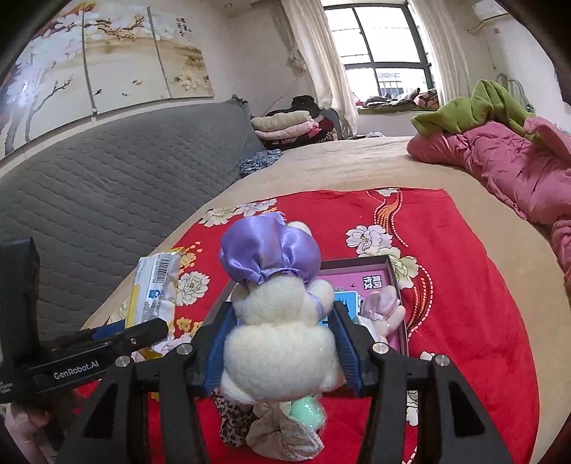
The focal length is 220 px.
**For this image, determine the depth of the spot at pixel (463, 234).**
0.359 m

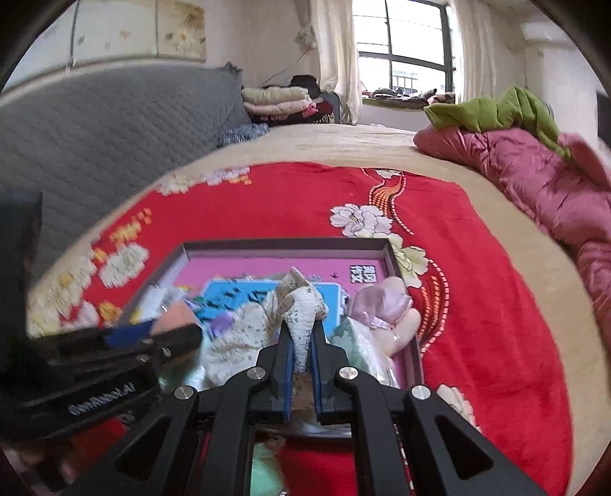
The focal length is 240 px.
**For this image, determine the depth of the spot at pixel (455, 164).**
0.695 m

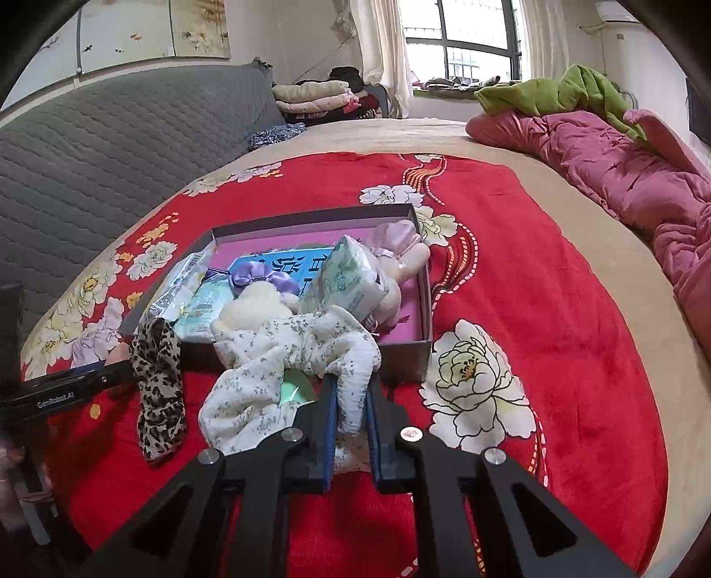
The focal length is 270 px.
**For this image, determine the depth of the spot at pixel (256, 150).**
1.002 m

